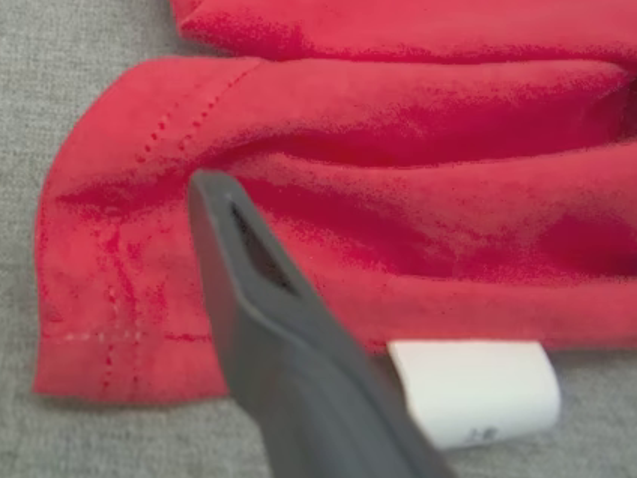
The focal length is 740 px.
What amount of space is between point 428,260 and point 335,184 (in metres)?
0.02

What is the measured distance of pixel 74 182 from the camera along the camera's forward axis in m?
0.13

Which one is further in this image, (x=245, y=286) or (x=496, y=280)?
(x=496, y=280)

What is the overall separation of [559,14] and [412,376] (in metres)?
0.09

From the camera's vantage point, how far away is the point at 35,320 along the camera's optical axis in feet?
0.44

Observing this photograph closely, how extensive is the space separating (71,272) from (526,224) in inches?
3.29

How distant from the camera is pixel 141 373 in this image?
12.8 centimetres

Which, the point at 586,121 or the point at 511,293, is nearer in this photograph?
the point at 511,293

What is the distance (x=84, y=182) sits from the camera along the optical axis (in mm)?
126

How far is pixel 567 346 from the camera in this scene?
158 mm

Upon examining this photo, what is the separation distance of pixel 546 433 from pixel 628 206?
0.146ft

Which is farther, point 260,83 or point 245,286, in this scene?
point 260,83

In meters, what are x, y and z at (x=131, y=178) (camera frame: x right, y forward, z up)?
(-0.032, 0.130, 0.010)

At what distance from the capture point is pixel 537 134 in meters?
0.17

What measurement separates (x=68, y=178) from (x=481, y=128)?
82mm

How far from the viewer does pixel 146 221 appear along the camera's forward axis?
136 mm

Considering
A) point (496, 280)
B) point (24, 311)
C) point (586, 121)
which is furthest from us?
point (586, 121)

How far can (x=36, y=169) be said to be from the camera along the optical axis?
0.15 meters

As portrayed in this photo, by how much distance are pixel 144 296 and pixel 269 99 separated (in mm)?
43

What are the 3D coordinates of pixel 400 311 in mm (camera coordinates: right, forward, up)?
(13, 141, -12)

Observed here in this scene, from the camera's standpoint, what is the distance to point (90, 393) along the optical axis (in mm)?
126

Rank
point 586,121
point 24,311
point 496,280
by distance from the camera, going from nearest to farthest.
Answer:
1. point 24,311
2. point 496,280
3. point 586,121

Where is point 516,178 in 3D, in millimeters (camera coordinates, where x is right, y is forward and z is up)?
(34, 151, 12)
